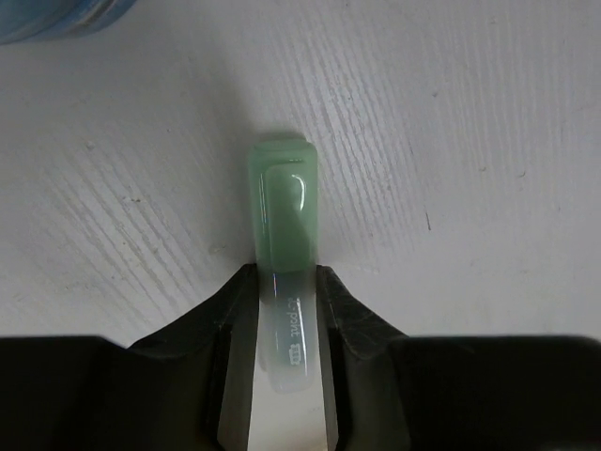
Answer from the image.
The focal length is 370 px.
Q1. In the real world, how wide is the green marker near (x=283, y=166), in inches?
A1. 0.9 inches wide.

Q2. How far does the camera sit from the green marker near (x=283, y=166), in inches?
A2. The green marker near (x=283, y=166) sits about 4.8 inches away.

